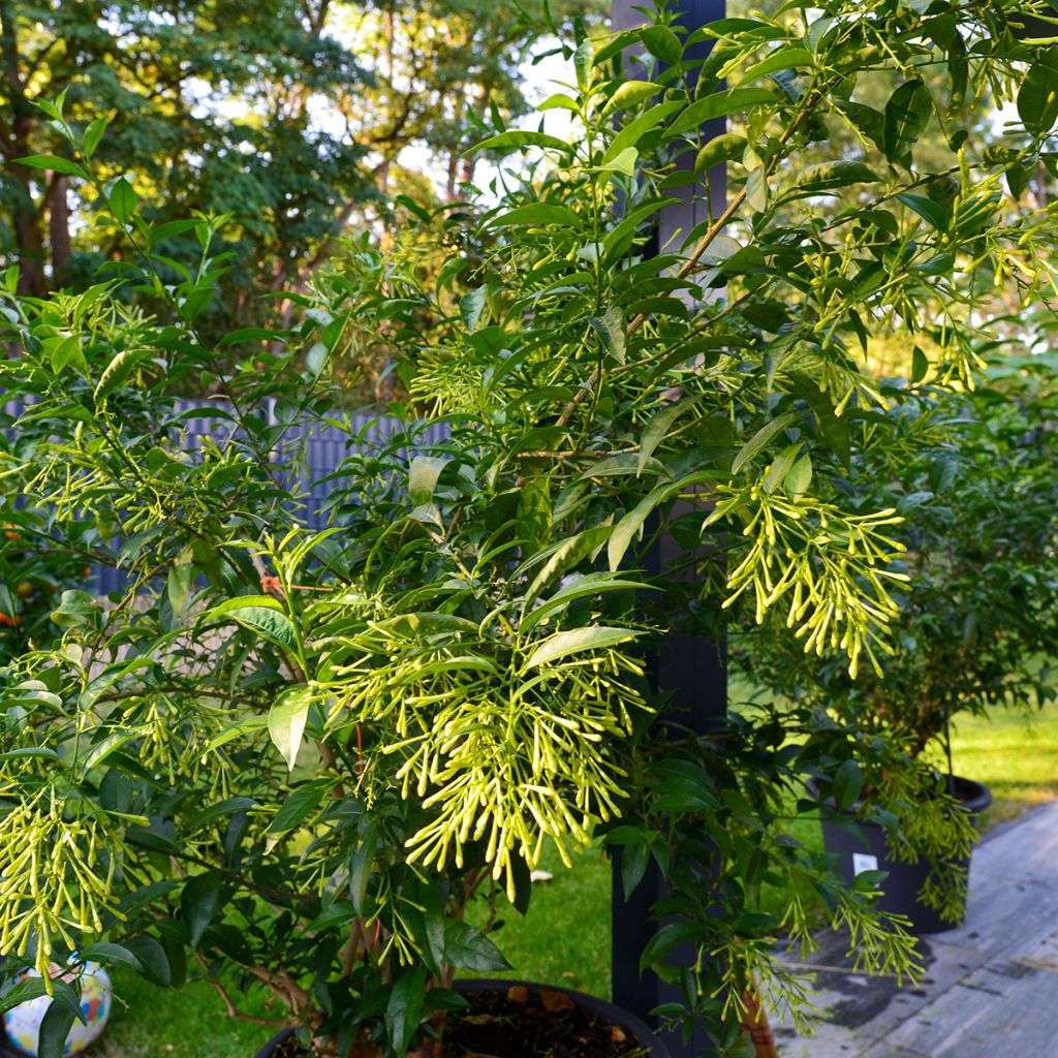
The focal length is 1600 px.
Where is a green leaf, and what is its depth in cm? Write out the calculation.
Position in the image: (578, 592)
Endpoints: (522, 619), (640, 581)
Apparent span = sqrt((640 - 522)^2 + (619 - 581)^2) = 124 px
Actual span ≈ 11.8 cm
Depth = focal length * actual span / apparent span = 1600 * 11.8 / 124 = 152.3 cm
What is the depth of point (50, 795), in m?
1.591
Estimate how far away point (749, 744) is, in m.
2.002
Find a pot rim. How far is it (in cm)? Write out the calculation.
Position in the image: (968, 802)
Endpoints: (816, 798), (992, 796)
Apparent span = sqrt((992 - 816)^2 + (798 - 796)^2) = 176 px
Actual span ≈ 36.6 cm
Depth = focal length * actual span / apparent span = 1600 * 36.6 / 176 = 332.7 cm
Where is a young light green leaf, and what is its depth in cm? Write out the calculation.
Position in the image: (577, 644)
Endpoints: (526, 659), (642, 632)
Apparent span = sqrt((642 - 526)^2 + (659 - 632)^2) = 119 px
Actual span ≈ 11.1 cm
Depth = focal length * actual span / apparent span = 1600 * 11.1 / 119 = 149.2 cm
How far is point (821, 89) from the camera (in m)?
1.595
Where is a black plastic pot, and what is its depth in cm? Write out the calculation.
Position in the image: (900, 873)
Endpoints: (829, 851), (968, 858)
Apparent span = sqrt((968 - 829)^2 + (858 - 851)^2) = 139 px
Actual span ≈ 27.7 cm
Depth = focal length * actual span / apparent span = 1600 * 27.7 / 139 = 318.8 cm
